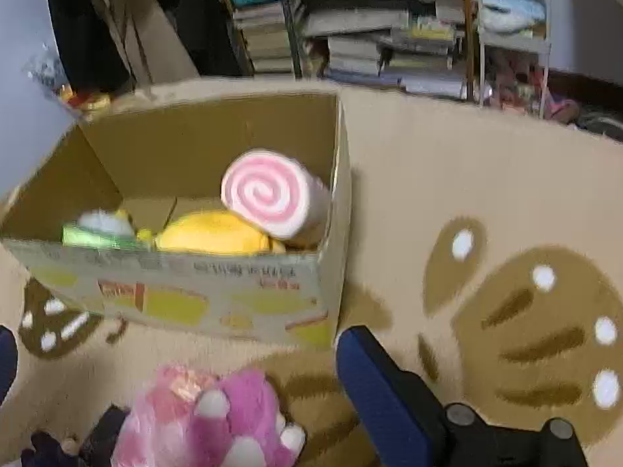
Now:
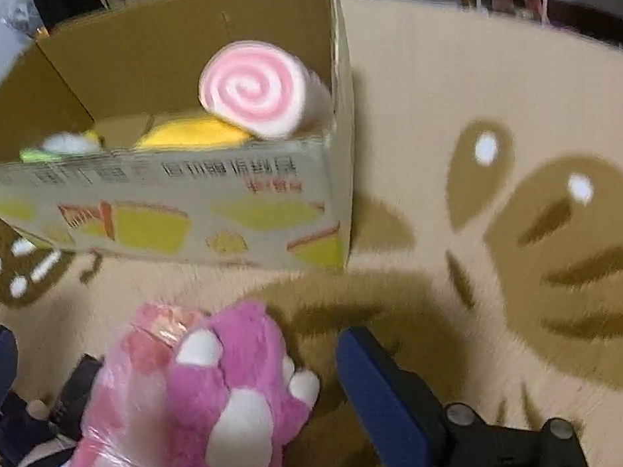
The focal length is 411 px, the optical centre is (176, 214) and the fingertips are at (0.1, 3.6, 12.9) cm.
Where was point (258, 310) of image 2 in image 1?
[259, 376]
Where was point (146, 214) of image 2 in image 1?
[172, 295]
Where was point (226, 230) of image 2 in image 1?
[237, 312]
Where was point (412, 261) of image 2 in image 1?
[389, 340]
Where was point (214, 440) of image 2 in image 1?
out of view
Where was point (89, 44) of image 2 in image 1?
[125, 134]
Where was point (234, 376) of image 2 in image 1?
[238, 426]
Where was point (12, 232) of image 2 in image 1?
[46, 292]
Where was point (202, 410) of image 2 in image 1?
[211, 452]
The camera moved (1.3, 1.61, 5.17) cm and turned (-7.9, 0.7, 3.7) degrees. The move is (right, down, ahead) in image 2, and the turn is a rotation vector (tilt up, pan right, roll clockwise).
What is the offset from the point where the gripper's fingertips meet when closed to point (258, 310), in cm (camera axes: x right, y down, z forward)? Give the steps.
In image 1: (259, 376)
Lens distortion: too large to triangulate
Depth by eye ≈ 18.5 cm
Right of the camera = (x − centre x) × depth / focal length = (258 − 176) × 18.5 / 411 = 3.7 cm
Down from the camera = (y − centre y) × depth / focal length = (310 − 214) × 18.5 / 411 = 4.3 cm
From the fingertips = (right, down, depth) − fingertips = (3.7, 4.3, 18.5) − (0.1, 3.6, 12.9) = (3.6, 0.7, 5.6) cm
If I closed now, would that point be between the fingertips? no
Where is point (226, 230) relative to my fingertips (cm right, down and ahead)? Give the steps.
In image 1: (237, 312)
Lens distortion: too large to triangulate
Depth by eye ≈ 21.1 cm
Right of the camera = (x − centre x) × depth / focal length = (226 − 176) × 21.1 / 411 = 2.6 cm
Down from the camera = (y − centre y) × depth / focal length = (230 − 214) × 21.1 / 411 = 0.8 cm
From the fingertips = (right, down, depth) − fingertips = (2.6, 0.8, 21.1) − (0.1, 3.6, 12.9) = (2.5, -2.8, 8.2) cm
If I closed now, would that point be between the fingertips? no
